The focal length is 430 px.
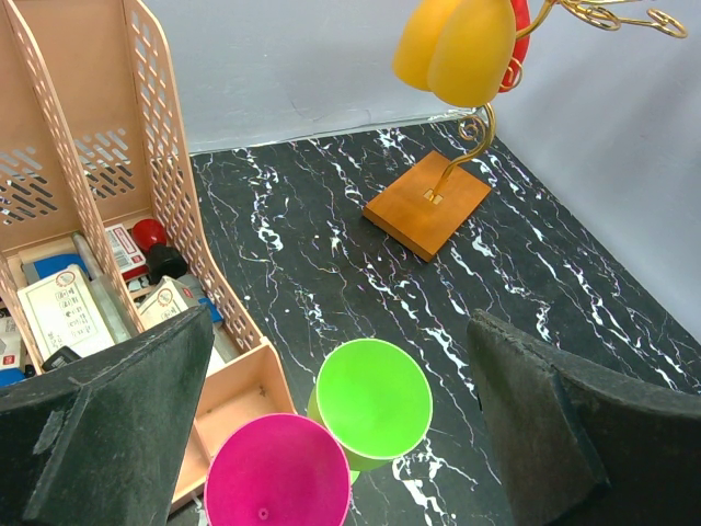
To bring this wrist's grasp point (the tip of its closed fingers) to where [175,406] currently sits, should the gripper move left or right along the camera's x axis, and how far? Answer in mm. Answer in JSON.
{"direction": "left", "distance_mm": 44}

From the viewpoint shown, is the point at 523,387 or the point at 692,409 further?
the point at 523,387

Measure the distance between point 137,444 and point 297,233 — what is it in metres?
0.492

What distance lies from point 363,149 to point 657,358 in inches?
21.37

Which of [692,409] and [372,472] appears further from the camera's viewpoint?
[372,472]

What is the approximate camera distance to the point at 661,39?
2.067ft

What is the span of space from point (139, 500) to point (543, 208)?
2.569 feet

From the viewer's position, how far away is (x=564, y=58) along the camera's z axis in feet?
2.497

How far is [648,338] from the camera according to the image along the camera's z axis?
62.2 centimetres

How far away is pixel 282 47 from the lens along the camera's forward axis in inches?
23.68

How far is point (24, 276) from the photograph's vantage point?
442 millimetres

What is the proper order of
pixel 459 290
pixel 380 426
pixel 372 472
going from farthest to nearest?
1. pixel 459 290
2. pixel 372 472
3. pixel 380 426

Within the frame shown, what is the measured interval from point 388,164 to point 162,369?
653 millimetres

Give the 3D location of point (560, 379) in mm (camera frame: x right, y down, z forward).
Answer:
(43, 23, 85)

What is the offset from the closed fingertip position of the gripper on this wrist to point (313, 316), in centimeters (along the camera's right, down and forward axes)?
(-3.2, 4.1, 36.1)

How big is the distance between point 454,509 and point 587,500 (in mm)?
400

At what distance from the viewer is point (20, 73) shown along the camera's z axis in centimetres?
33.6

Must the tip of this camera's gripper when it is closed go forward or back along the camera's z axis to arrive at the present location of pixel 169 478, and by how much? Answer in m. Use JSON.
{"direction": "back", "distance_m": 0.036}

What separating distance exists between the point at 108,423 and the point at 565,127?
88.4 cm

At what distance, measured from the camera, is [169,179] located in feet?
1.386

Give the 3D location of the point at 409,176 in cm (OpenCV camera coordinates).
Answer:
(10.5, -14.0, 67.9)

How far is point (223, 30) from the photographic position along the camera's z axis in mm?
545

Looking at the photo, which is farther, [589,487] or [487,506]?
[487,506]

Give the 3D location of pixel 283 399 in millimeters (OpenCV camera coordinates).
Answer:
(-56, 125, 403)

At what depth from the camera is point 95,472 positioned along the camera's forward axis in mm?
80

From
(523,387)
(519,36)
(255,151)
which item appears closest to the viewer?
(523,387)

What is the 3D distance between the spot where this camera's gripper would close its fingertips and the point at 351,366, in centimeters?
18.4
